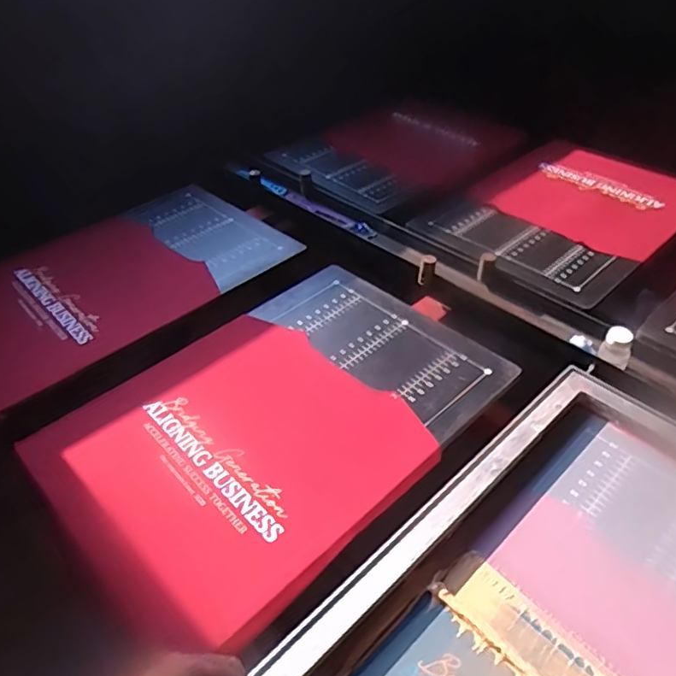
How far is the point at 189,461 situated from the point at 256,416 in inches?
4.22

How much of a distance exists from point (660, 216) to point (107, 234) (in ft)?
3.523

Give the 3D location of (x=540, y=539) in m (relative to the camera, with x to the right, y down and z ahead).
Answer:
(0.227, 0.227, 0.635)

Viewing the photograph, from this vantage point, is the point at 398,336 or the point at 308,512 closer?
the point at 308,512

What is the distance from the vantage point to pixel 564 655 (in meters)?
0.542

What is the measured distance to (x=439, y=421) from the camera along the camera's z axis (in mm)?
762

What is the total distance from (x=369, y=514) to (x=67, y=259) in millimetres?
746

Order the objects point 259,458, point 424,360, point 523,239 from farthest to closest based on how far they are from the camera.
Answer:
point 523,239, point 424,360, point 259,458

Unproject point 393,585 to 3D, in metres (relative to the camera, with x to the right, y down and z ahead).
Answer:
(0.056, 0.254, 0.574)

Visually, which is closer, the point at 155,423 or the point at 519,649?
the point at 519,649

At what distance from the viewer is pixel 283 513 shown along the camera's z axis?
659 mm

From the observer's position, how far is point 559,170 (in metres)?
1.265

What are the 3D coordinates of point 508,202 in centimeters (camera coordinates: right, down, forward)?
(34.5, -27.3, 115.2)

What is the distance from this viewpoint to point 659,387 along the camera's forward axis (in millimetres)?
799

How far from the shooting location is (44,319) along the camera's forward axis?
91.6 centimetres

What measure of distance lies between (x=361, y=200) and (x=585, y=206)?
461 millimetres

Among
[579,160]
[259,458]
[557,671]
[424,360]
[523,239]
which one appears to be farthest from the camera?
[579,160]

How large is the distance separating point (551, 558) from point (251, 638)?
13.14 inches

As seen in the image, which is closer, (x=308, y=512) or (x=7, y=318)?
(x=308, y=512)

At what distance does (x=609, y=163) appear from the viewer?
4.288 feet

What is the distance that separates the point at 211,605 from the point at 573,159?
121.3 cm

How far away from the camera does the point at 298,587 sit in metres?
0.604

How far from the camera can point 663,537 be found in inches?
24.95
